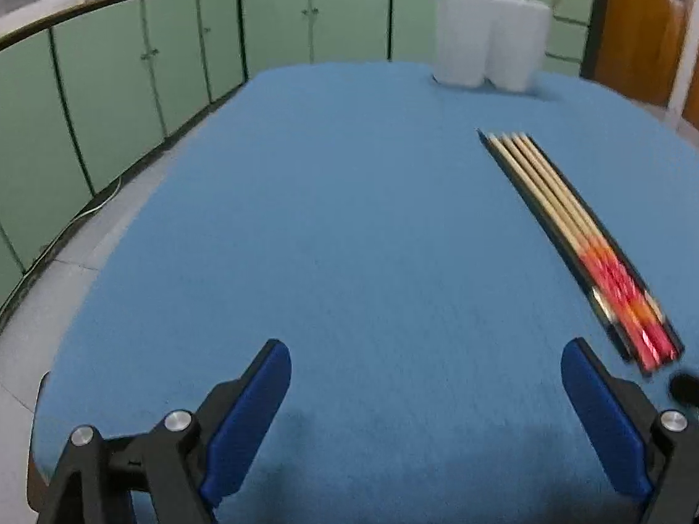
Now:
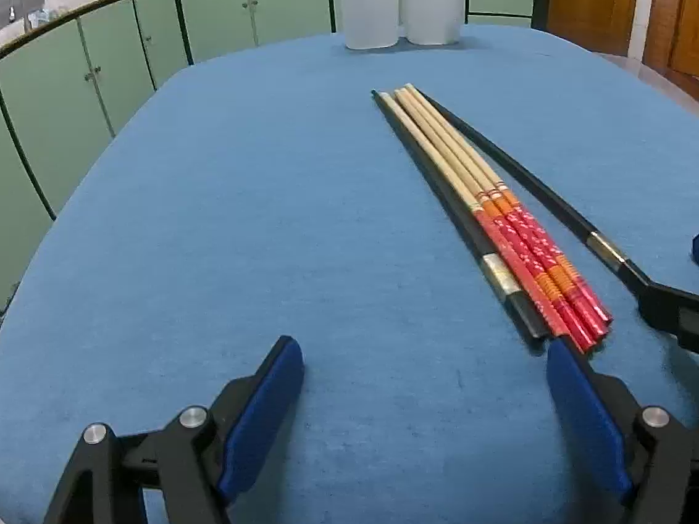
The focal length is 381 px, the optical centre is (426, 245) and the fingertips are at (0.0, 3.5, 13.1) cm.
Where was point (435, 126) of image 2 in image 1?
[543, 174]
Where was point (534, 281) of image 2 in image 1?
[624, 314]
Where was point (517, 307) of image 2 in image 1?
[619, 333]
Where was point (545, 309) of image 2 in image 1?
[633, 336]
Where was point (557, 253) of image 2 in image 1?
[638, 296]
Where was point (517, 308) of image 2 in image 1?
[618, 334]
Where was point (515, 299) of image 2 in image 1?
[616, 327]
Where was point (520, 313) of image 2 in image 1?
[621, 339]
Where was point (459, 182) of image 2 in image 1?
[566, 228]
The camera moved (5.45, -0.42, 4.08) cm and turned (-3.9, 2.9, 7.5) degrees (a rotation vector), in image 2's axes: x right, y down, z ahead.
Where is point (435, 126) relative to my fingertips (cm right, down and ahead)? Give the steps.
In image 1: (543, 174)
Lens distortion: small
Without the rotation = (543, 174) rotated by (3.9, -2.9, -7.5) degrees = (512, 134)
Parallax in x = 512 - 435 = 77 px
Pixels from centre = 512 - 426 = 86 px
Depth = (focal length × move right - pixels from centre × move ahead) / parallax = (381 × 5.45 - 86 × 4.08) / 77 = (2076.45 - 350.88) / 77 = 1725.57 / 77 = 22.4 cm
Right of the camera ≈ 0.5 cm
Down from the camera ≈ -7.3 cm
From the fingertips = (right, down, depth) - fingertips = (0.5, -7.3, 22.4) - (0.0, 3.5, 13.1) = (0.5, -10.8, 9.3) cm
Between the fingers? no
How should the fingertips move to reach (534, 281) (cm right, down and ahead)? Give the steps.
In image 1: (624, 314)
Lens distortion: too large to triangulate
Estimated depth ≈ 13.9 cm
Right of the camera ≈ 4.1 cm
Down from the camera ≈ 1.3 cm
From the fingertips = (right, down, depth) - fingertips = (4.1, 1.3, 13.9) - (0.0, 3.5, 13.1) = (4.1, -2.2, 0.8) cm
Between the fingers? no
